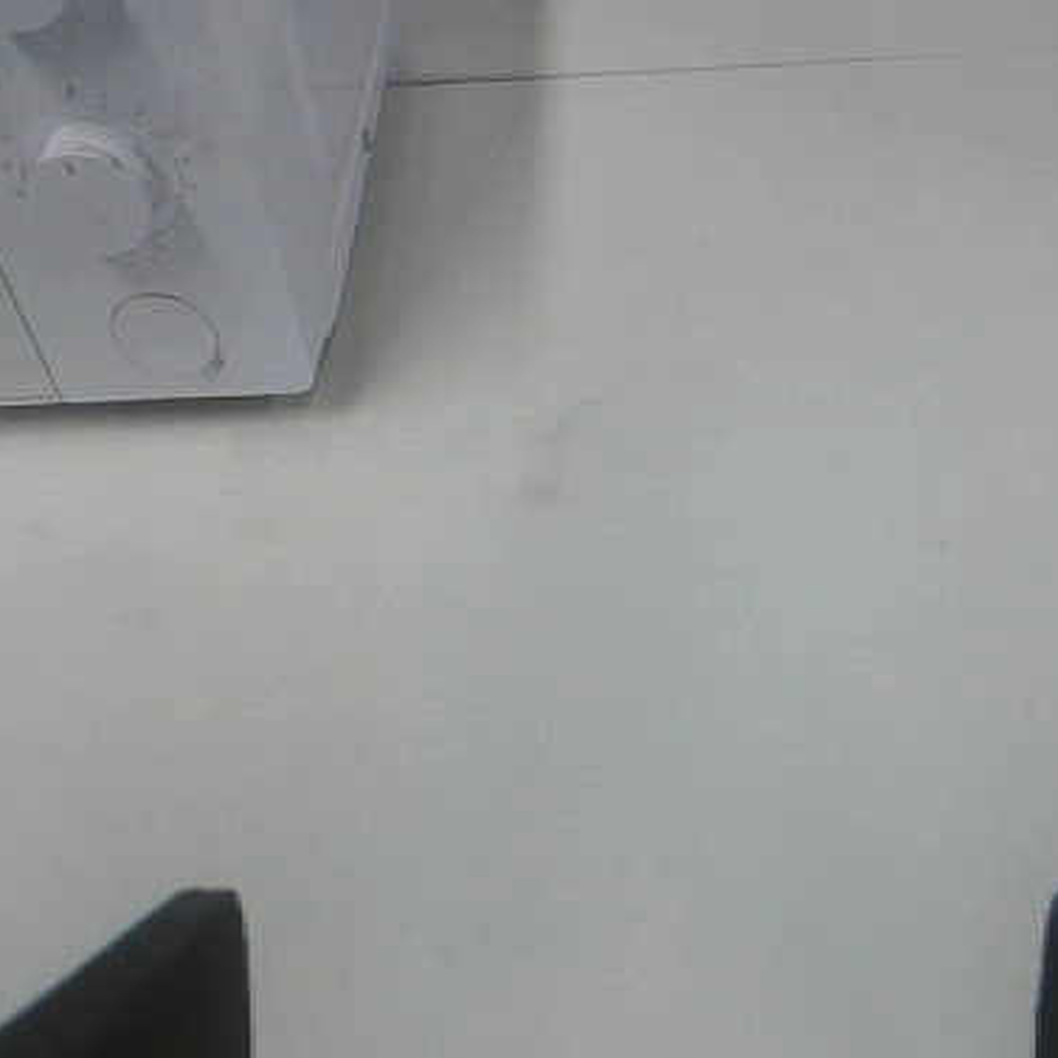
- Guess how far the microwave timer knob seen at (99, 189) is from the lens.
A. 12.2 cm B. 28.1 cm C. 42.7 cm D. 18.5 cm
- C. 42.7 cm
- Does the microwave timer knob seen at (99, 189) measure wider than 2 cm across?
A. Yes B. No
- A. Yes
